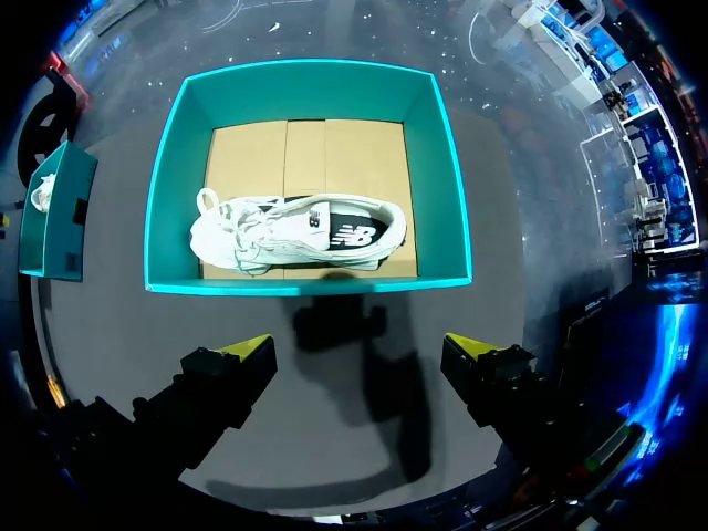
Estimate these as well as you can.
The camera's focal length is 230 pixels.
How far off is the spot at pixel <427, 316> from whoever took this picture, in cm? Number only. 37.4
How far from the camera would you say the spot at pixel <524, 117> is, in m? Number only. 1.438
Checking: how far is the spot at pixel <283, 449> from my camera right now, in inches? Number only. 12.2
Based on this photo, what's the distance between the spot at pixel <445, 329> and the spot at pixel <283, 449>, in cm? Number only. 37.8
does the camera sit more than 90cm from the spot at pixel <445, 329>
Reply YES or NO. NO.
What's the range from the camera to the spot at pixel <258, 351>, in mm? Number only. 89
